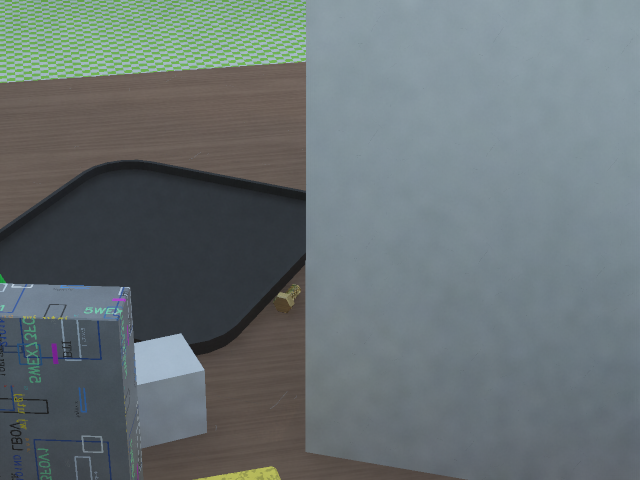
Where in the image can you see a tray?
(165, 245)

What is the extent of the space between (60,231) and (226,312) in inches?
8.73

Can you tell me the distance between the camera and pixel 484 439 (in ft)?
2.969

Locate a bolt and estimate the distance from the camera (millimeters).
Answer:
[286,299], 1117 millimeters

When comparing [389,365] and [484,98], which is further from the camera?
[389,365]

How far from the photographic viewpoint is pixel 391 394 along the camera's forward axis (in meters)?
0.909

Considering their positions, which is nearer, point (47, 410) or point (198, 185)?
point (47, 410)

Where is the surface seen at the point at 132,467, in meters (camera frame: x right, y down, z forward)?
(-0.118, 0.144, 0.840)

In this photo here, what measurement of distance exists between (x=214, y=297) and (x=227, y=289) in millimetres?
17

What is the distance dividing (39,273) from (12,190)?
188 mm

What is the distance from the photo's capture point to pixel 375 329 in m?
0.889

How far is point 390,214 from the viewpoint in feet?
2.780

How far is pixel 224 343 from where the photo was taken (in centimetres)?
107.5

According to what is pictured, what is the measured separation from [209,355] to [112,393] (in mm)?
263

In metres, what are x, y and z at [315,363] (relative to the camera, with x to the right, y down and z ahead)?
(-0.003, 0.085, 0.914)

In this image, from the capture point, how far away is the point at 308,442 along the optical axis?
947 millimetres

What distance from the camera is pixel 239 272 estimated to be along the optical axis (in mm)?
1181

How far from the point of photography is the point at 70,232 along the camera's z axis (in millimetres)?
1248
